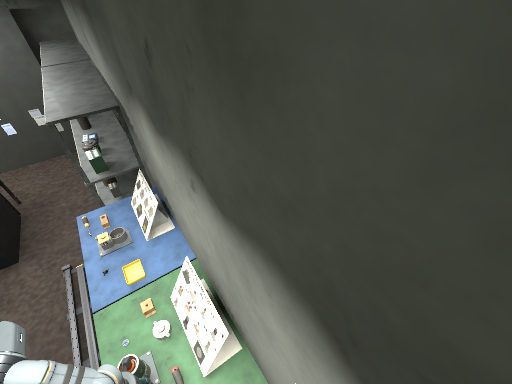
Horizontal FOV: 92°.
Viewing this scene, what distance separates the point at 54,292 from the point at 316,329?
2787 mm

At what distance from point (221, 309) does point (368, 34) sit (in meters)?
1.35

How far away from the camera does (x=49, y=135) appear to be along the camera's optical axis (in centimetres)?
371.2

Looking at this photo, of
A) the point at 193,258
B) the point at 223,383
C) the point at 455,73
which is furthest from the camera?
the point at 193,258

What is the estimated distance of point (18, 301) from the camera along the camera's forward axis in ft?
7.21

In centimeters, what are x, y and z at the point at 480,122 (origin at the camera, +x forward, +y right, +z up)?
(11.3, 10.3, 3.2)

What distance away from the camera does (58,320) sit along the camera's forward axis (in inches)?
81.40

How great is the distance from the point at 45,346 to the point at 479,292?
276.5cm

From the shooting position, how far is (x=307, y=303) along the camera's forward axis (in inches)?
14.26

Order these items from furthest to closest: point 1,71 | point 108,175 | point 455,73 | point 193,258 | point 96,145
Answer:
point 1,71
point 96,145
point 108,175
point 193,258
point 455,73

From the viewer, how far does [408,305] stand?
0.20 meters

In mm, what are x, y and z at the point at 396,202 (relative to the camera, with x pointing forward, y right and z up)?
(167, 95, -7)

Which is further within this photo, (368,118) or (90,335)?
(90,335)

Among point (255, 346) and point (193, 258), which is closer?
point (255, 346)

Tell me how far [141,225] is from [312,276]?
63.39 inches

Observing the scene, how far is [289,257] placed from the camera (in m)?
0.35

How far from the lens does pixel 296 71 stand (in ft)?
0.65

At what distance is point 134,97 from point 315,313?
1.05m

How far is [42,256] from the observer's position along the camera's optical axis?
8.341ft

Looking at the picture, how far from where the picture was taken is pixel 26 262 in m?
2.49

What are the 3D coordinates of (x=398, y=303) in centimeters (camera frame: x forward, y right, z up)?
(20.4, 11.8, -9.2)

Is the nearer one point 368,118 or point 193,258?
point 368,118

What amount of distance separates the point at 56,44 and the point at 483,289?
4386mm
